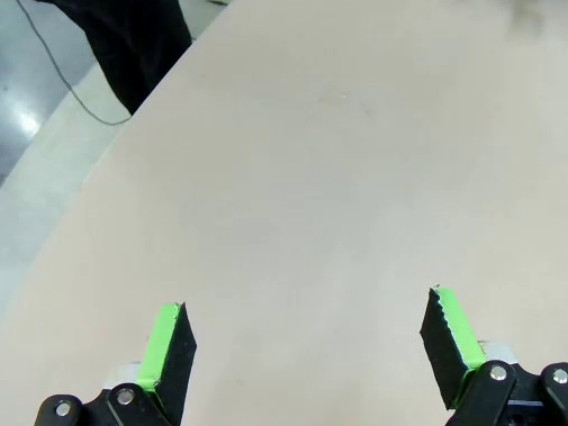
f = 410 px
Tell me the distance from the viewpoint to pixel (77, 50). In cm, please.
179.8 cm
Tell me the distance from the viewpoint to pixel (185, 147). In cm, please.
45.4 cm
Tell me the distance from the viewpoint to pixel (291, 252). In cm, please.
39.6 cm
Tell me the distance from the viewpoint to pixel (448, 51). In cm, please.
47.9 cm
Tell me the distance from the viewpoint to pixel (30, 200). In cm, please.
151.6 cm
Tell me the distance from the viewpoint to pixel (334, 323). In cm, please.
36.7 cm
